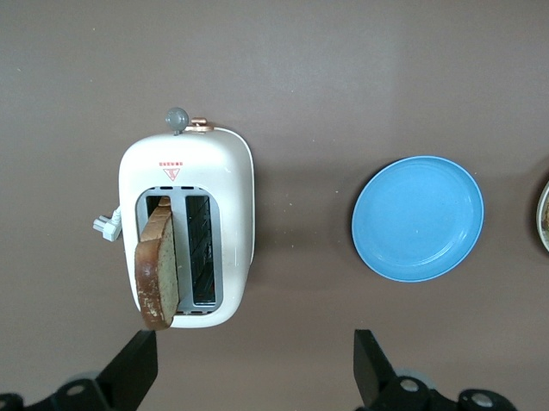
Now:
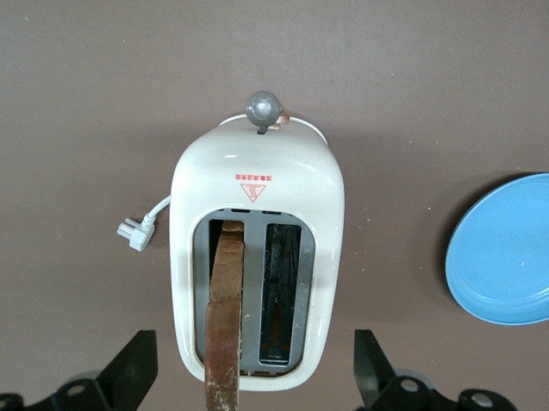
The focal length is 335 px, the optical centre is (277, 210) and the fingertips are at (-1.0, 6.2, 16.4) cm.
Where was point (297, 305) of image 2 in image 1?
[215, 256]
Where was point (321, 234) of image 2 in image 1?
[222, 199]
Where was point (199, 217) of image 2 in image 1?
[138, 194]
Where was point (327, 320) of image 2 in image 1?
[239, 266]
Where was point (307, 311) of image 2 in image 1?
[221, 259]
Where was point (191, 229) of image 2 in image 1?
[134, 204]
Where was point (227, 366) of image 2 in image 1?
[150, 279]
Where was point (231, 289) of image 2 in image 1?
[155, 234]
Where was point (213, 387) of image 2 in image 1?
[142, 295]
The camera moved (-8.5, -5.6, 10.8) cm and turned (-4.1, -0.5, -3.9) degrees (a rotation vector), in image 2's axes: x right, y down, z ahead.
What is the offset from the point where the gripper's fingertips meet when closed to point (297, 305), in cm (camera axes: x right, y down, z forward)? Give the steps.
Match in image 1: (215, 256)
Lens distortion: small
With the camera's turn undone = (215, 256) rotated by (4.1, 0.5, 3.9) degrees = (216, 228)
Parallax in x = 216 - 297 = -81 px
Pixels from centre = 216 - 277 = -61 px
Depth = (focal length * move right - pixels from centre * move ahead) / parallax = (335 * (-8.5) - (-61) * 10.8) / (-81) = (-2847.5 - (-658.8)) / (-81) = -2188.7 / (-81) = 27.0 cm
Right of the camera = (x - centre x) * depth / focal length = (297 - 277) * 27.0 / 335 = 1.6 cm
Down from the camera = (y - centre y) * depth / focal length = (305 - 210) * 27.0 / 335 = 7.7 cm
From the fingertips = (right, down, depth) - fingertips = (1.6, 7.7, 27.0) - (-1.0, 6.2, 16.4) = (2.6, 1.5, 10.6) cm
If I closed now, would that point be between the fingertips? no
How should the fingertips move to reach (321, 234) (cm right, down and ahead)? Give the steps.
Match in image 1: (222, 199)
Lens distortion: small
With the camera's turn undone = (222, 199) rotated by (4.1, 0.5, 3.9) degrees = (226, 171)
Parallax in x = 226 - 321 = -95 px
Pixels from centre = 226 - 277 = -51 px
Depth = (focal length * move right - pixels from centre * move ahead) / parallax = (335 * (-8.5) - (-51) * 10.8) / (-95) = (-2847.5 - (-550.8)) / (-95) = -2296.7 / (-95) = 24.2 cm
Right of the camera = (x - centre x) * depth / focal length = (321 - 277) * 24.2 / 335 = 3.2 cm
Down from the camera = (y - centre y) * depth / focal length = (234 - 210) * 24.2 / 335 = 1.7 cm
From the fingertips = (right, down, depth) - fingertips = (3.2, 1.7, 24.2) - (-1.0, 6.2, 16.4) = (4.2, -4.5, 7.8) cm
If I closed now, would that point be between the fingertips? no
